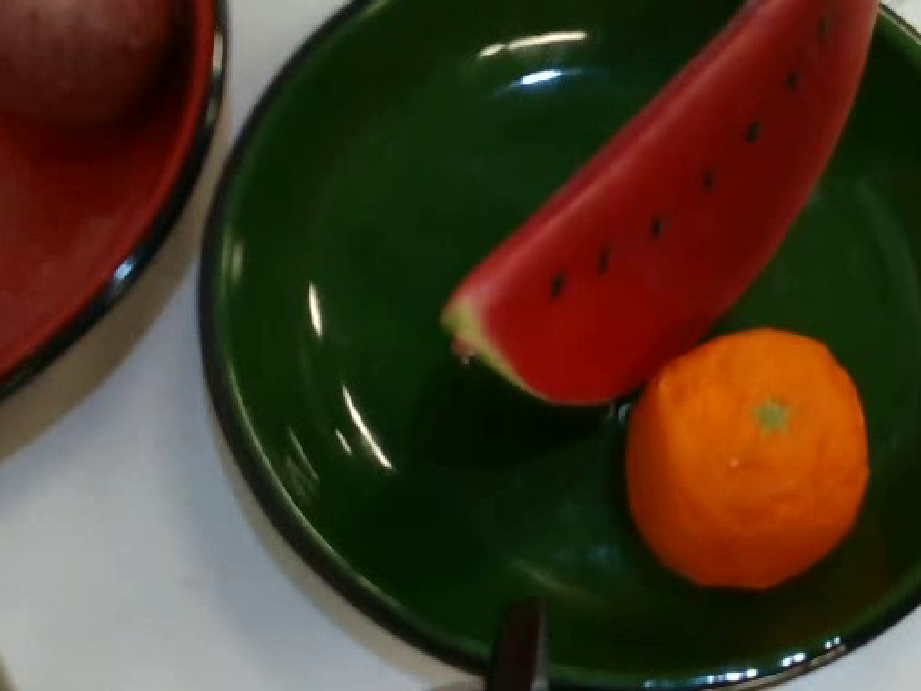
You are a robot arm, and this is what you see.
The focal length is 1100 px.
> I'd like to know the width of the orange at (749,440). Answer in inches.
~2.4 in
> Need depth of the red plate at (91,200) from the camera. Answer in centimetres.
~32.1 cm
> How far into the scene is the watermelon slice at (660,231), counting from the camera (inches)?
~10.3 in
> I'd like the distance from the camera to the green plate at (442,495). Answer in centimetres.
~30.0 cm
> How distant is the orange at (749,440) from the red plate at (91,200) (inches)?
~8.0 in
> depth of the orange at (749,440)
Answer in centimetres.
~25.8 cm
